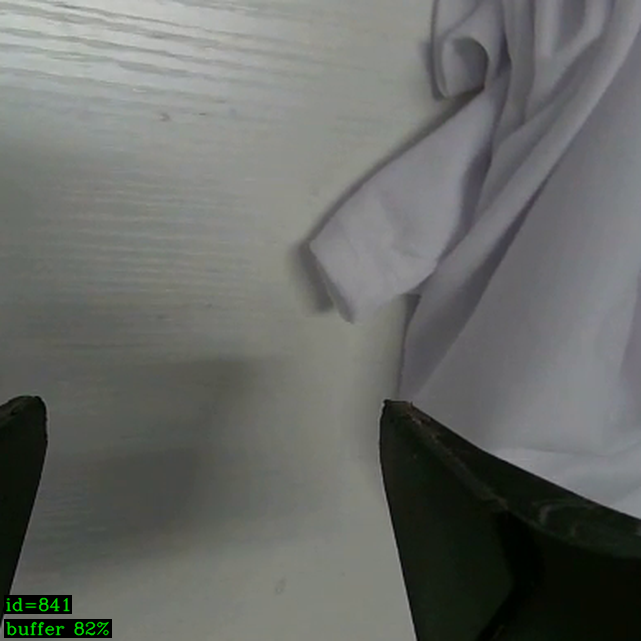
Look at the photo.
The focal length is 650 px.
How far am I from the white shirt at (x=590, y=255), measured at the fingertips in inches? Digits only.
4.1
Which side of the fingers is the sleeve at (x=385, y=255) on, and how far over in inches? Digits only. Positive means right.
1.9
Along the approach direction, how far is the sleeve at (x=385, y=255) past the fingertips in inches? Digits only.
2.2
